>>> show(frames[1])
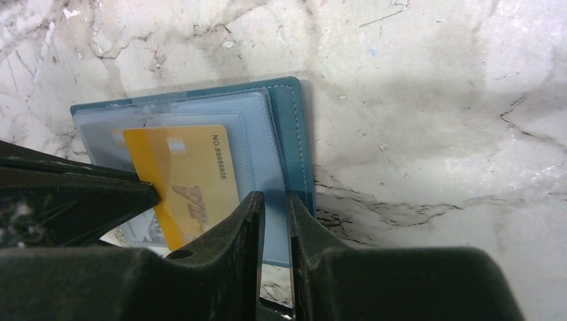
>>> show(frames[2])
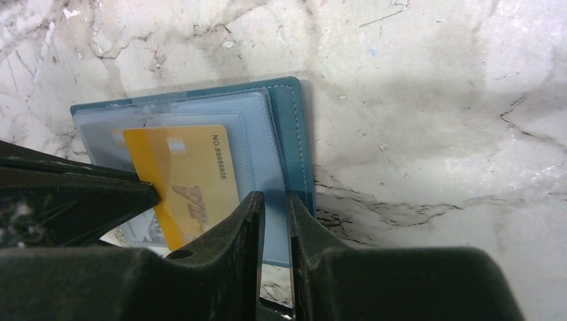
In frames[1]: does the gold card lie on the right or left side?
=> left
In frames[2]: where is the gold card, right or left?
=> left
